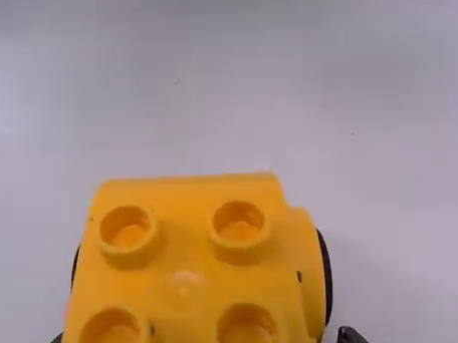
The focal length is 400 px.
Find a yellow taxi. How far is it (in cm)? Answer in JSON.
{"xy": [186, 297], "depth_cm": 6.7}
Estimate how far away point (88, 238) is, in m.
0.07
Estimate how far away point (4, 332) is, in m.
0.11
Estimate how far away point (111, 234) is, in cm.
7.3
